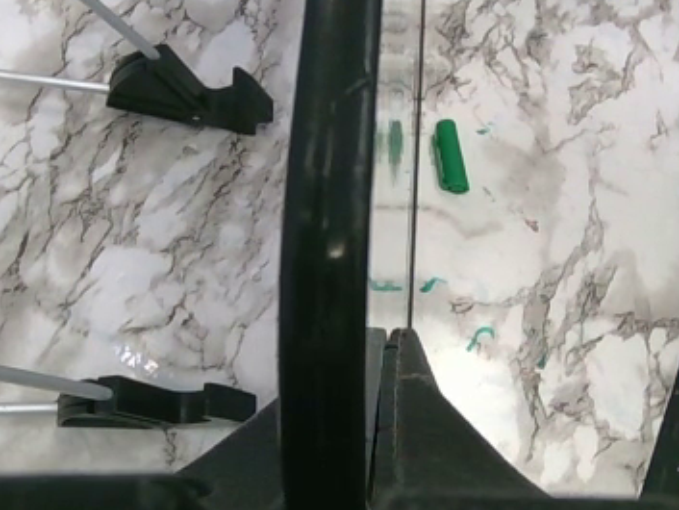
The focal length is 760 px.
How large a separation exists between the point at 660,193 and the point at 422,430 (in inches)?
15.69

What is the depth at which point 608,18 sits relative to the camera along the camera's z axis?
49.2 centimetres

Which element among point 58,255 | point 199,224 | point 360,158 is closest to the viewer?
point 360,158

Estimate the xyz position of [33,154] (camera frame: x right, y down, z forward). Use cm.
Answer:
(-13.5, -4.4, 34.4)

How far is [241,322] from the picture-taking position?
34.0cm

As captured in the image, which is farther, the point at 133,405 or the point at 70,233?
the point at 70,233

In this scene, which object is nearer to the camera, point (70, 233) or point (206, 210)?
point (70, 233)

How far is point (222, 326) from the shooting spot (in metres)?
0.337

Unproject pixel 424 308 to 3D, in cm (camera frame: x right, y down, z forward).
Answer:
(4.2, 2.6, 36.7)

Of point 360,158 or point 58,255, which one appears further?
point 58,255

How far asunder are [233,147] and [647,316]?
239 mm

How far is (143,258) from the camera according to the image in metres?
0.339

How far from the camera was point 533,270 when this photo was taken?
1.295ft

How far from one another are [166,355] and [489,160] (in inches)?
8.03

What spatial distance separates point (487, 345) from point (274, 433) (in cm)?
28.8

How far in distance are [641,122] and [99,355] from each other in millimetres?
347

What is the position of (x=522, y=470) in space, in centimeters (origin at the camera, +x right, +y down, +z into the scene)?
(8.6, 10.2, 34.9)

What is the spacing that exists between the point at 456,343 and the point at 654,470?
12.3 cm

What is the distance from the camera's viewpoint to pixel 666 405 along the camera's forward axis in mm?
385

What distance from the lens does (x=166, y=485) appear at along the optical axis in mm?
37

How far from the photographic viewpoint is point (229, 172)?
1.205 ft

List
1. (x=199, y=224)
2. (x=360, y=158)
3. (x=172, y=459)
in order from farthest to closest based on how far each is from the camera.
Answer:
(x=199, y=224) > (x=172, y=459) > (x=360, y=158)

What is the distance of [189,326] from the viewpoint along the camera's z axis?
1.091 ft
